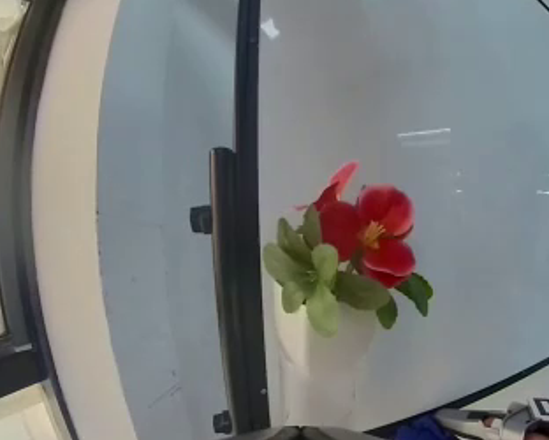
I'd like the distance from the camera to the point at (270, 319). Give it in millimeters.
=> 231
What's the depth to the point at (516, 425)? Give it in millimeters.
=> 147
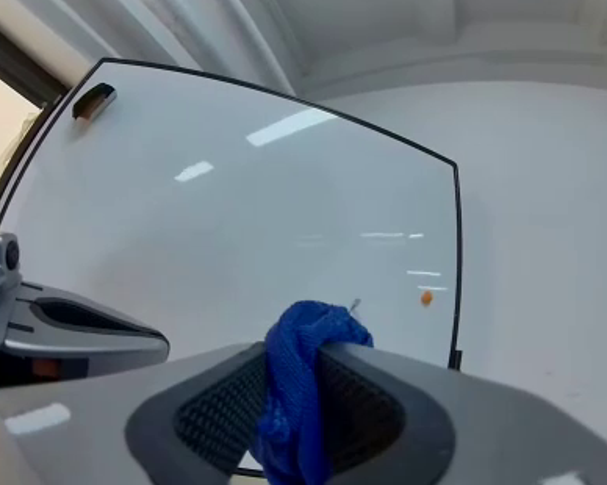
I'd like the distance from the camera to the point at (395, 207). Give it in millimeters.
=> 596
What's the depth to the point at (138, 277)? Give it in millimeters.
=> 403
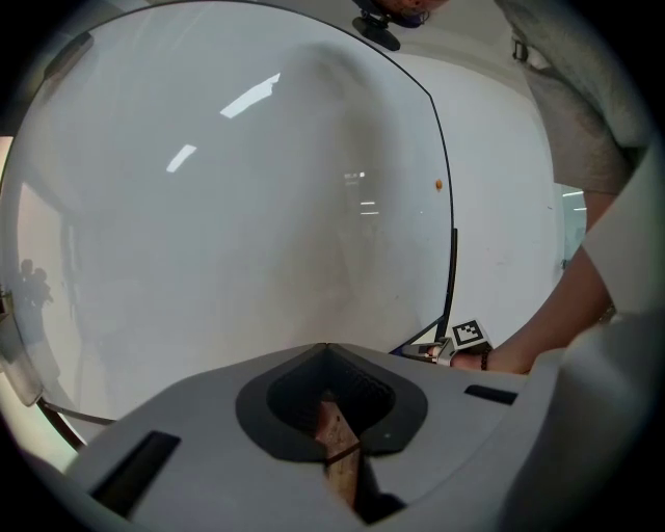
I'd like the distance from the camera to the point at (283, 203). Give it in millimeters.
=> 183
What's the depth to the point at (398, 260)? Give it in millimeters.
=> 311
